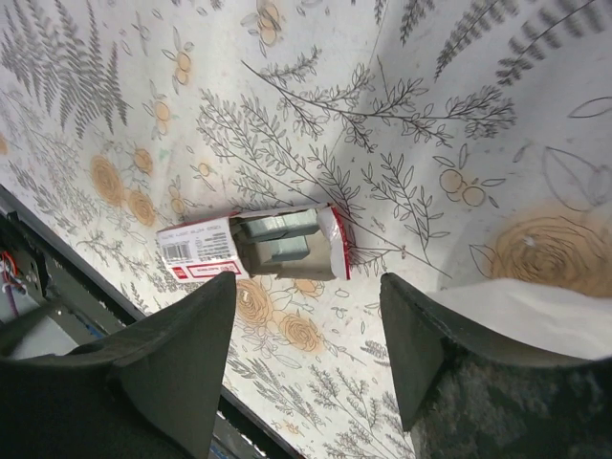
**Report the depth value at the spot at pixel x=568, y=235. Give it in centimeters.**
In camera coordinates, the spot at pixel x=568, y=235 has a depth of 13.3 centimeters.

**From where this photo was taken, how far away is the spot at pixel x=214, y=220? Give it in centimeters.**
From the viewpoint of this photo, the spot at pixel x=214, y=220 is 21.3 centimeters away.

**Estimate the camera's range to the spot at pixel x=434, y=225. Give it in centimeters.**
The distance between the lens and the spot at pixel x=434, y=225 is 15.9 centimeters.

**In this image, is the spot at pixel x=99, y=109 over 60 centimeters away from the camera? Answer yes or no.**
no

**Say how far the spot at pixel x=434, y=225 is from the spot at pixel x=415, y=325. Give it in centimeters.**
Between the spot at pixel x=434, y=225 and the spot at pixel x=415, y=325, the distance is 7.0 centimeters.

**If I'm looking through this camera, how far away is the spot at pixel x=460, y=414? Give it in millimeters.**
The spot at pixel x=460, y=414 has a depth from the camera of 71 millimeters.

